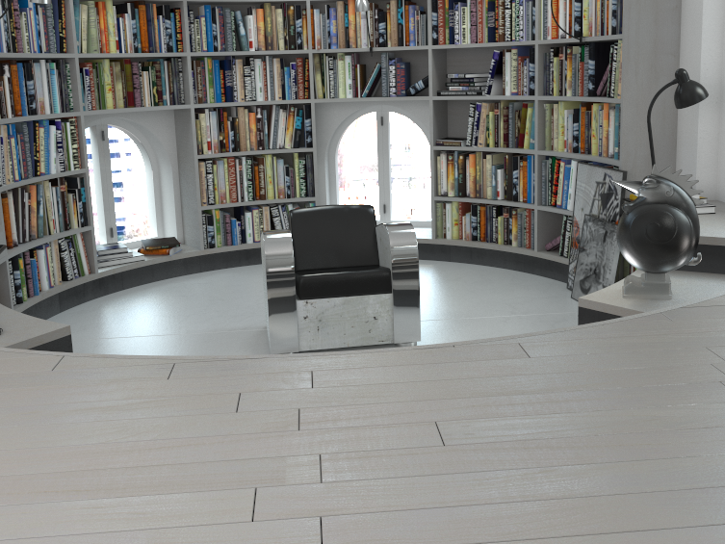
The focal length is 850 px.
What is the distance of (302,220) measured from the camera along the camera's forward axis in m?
4.98

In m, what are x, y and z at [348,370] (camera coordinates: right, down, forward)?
(-0.04, 0.27, 2.37)

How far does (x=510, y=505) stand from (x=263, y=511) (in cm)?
47

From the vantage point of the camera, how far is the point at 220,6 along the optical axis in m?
6.58

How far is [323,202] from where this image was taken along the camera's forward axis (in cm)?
714

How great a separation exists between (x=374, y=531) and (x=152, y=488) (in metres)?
0.48

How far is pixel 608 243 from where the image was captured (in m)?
5.14

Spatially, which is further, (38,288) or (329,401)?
(38,288)

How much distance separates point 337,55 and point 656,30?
8.39 feet

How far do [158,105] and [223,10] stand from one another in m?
0.88

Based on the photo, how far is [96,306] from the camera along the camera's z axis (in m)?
5.75

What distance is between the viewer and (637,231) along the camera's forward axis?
11.4 feet

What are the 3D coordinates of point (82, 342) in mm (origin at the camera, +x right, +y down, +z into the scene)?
(-1620, 404, 5002)

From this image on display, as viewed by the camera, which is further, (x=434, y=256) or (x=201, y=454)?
(x=434, y=256)

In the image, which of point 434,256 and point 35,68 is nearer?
point 35,68

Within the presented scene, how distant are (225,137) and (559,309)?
2.89 metres

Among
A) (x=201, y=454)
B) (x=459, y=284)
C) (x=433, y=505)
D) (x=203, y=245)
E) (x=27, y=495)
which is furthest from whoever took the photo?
(x=203, y=245)

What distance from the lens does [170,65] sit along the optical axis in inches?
246

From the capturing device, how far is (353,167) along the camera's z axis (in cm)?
3066

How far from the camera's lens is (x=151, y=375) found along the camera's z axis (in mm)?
2389

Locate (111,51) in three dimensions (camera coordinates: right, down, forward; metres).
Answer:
(-1.74, -1.53, 5.88)

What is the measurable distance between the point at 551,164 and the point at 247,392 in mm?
4160

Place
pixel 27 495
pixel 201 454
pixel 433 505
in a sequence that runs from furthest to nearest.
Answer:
1. pixel 201 454
2. pixel 27 495
3. pixel 433 505
